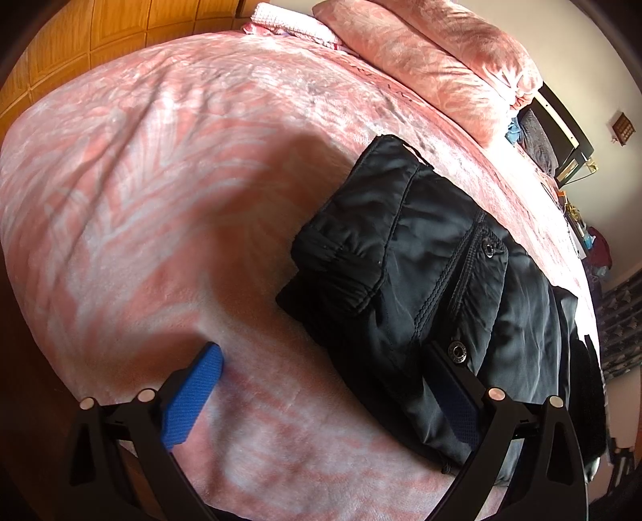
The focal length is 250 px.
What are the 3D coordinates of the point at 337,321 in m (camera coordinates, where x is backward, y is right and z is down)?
(-0.100, 0.007, 0.020)

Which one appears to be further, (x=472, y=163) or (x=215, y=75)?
(x=472, y=163)

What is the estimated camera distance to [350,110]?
259 millimetres

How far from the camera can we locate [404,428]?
3.98 inches

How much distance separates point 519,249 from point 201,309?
235 millimetres

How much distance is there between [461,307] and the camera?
0.118 meters

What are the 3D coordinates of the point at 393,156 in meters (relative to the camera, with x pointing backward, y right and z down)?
(-0.147, 0.049, -0.077)

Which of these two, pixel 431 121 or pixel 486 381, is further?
pixel 431 121

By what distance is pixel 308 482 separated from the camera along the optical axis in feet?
0.266

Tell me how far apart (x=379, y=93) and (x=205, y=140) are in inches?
13.87

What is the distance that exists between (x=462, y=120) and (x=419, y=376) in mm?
629

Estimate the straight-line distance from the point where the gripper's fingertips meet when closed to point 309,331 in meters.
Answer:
0.013

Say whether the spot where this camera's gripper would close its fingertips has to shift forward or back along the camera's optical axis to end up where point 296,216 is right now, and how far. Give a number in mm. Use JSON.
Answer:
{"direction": "forward", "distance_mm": 21}

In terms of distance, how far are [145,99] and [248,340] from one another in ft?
0.858

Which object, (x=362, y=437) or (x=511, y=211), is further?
(x=511, y=211)

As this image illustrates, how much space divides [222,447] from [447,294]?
0.437 feet

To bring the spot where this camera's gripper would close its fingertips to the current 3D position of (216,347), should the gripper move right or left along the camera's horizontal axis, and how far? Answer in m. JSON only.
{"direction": "left", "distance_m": 0.045}

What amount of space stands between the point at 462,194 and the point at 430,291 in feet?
0.310

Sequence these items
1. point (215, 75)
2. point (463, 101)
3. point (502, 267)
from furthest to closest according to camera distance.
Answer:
point (463, 101) > point (215, 75) > point (502, 267)

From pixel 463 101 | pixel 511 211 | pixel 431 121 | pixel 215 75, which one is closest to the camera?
pixel 215 75

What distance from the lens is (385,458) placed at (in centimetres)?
9.6

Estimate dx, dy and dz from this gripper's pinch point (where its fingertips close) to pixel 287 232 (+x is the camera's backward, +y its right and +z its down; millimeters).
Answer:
(-14, -19, -58)

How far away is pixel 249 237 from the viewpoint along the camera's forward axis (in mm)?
134

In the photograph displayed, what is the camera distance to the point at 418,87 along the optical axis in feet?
1.459

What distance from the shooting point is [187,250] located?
0.117 meters

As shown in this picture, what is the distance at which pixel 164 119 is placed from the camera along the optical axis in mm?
150

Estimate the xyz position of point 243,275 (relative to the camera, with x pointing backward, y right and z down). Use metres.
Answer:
(-0.123, -0.039, 0.002)
